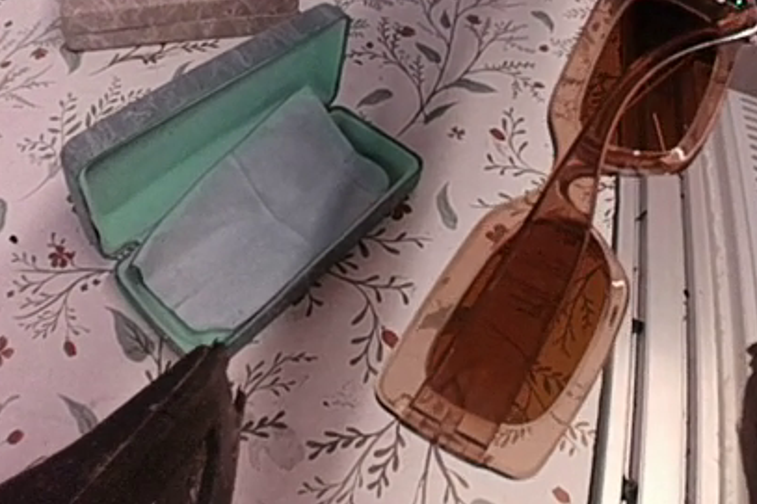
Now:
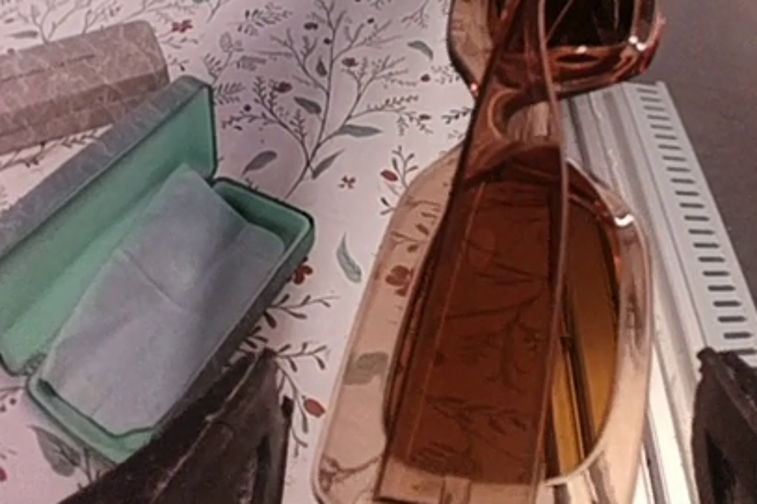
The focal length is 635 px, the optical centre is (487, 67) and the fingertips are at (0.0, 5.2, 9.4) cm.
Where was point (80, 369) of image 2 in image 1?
[171, 262]
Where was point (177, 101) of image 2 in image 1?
[316, 26]
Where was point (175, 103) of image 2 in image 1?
[314, 28]
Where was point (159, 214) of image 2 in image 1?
[274, 130]
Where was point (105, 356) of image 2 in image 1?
[197, 254]
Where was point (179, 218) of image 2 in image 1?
[293, 137]
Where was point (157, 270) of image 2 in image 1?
[263, 182]
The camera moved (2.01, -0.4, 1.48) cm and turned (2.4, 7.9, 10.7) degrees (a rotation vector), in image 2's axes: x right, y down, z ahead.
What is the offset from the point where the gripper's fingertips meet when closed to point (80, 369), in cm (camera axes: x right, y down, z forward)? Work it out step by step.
Same point in image 1: (171, 262)
Lens distortion: too large to triangulate
Depth ~ 21.9 cm
Right of the camera ~ -18.0 cm
Down from the camera ~ 13.4 cm
Offset = (right, down, depth) - fingertips = (-18.0, 13.4, 21.9) - (0.0, 5.2, 9.4) = (-18.0, 8.2, 12.5) cm
Between the fingers? no
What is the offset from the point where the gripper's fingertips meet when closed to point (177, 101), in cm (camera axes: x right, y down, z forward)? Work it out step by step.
Same point in image 1: (316, 26)
Lens distortion: too large to triangulate
Depth ~ 27.2 cm
Right of the camera ~ -14.5 cm
Down from the camera ~ 1.6 cm
Offset = (right, down, depth) - fingertips = (-14.5, 1.6, 27.2) - (0.0, 5.2, 9.4) = (-14.5, -3.6, 17.8) cm
Between the fingers? no
